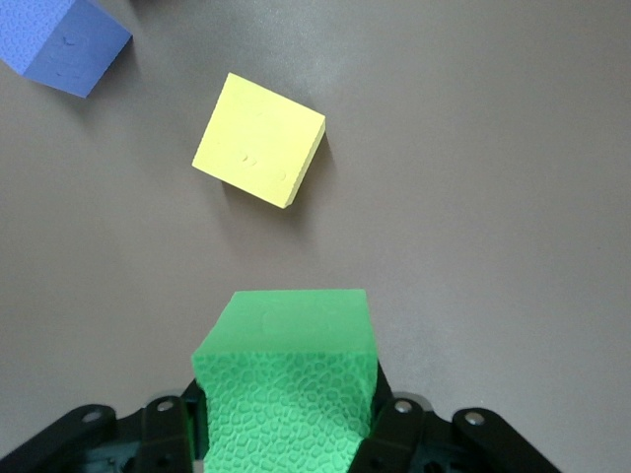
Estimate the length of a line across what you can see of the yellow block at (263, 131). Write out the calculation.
True size ≈ 6.0 cm
Opposite edges: (238, 186), (280, 95)
Size in the image = √((280 - 238)² + (186 - 95)²) = 100 px
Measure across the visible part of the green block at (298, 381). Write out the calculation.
True size ≈ 5.6 cm
Opposite edges: (197, 381), (376, 381)
Size in the image = 376 - 197 = 179 px
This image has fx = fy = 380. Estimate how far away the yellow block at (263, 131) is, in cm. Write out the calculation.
Depth = focal length × true size / size in the image = 380 × 6.0 / 100 = 22.8 cm
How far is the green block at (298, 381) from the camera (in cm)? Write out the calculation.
Depth = focal length × true size / size in the image = 380 × 5.6 / 179 = 11.9 cm
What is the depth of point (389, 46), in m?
0.274
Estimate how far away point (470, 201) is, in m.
0.290
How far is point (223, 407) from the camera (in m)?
0.120
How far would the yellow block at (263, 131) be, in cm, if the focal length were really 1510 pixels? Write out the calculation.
Depth = focal length × true size / size in the image = 1510 × 6.0 / 100 = 90.6 cm
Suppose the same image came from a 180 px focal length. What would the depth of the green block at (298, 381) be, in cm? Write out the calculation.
Depth = focal length × true size / size in the image = 180 × 5.6 / 179 = 5.6 cm
